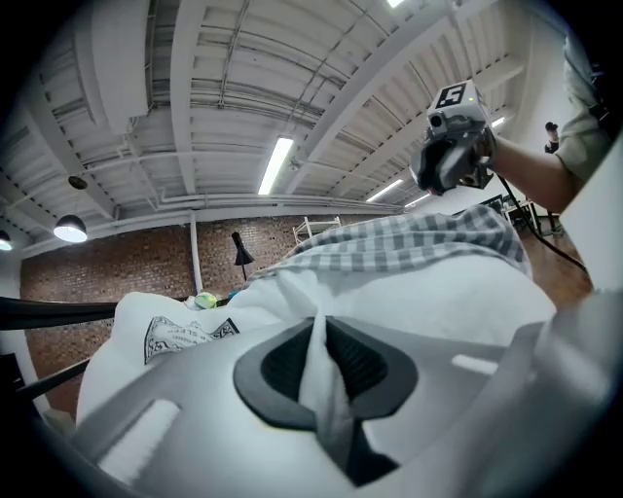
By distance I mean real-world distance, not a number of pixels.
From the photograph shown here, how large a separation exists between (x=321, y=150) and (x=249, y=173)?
4.752 ft

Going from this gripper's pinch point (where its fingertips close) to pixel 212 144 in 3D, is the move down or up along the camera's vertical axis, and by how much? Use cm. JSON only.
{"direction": "up", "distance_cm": 153.9}

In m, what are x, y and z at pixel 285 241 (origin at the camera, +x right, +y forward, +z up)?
(-0.688, 3.341, 0.073)

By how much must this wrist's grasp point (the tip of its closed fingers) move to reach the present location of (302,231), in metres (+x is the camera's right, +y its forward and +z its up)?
(-0.317, 3.275, 0.376)

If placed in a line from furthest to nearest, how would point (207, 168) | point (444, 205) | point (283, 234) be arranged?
1. point (444, 205)
2. point (283, 234)
3. point (207, 168)

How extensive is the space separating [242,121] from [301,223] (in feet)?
8.308

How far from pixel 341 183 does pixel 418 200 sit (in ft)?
10.852

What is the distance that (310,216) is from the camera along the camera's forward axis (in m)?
3.921

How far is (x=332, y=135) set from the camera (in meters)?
1.848

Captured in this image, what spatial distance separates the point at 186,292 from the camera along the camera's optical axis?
205.3cm

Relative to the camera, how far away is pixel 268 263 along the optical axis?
9.811 ft

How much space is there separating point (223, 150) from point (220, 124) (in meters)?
0.456

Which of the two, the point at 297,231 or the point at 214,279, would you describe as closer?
the point at 214,279

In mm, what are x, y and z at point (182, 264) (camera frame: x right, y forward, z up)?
(-2424, 2138, -352)

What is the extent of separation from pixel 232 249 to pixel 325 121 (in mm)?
2754

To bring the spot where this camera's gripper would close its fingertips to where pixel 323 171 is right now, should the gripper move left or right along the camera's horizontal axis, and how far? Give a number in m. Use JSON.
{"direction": "right", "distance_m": 0.176}

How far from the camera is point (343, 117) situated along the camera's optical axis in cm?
155.8

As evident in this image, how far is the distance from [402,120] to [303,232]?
316.4 cm

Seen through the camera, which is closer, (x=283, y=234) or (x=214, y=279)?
(x=214, y=279)

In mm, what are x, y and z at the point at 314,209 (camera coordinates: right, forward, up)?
(-20, 4023, 982)

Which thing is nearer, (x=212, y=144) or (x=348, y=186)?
(x=212, y=144)

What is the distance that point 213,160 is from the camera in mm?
1937

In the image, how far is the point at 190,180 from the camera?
180.9 centimetres

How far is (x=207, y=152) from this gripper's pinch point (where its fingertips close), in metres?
2.335

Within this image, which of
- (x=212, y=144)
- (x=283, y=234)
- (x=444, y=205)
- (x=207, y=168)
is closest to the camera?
(x=212, y=144)

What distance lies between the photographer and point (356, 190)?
14.264 feet

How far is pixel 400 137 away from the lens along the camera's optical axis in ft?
7.564
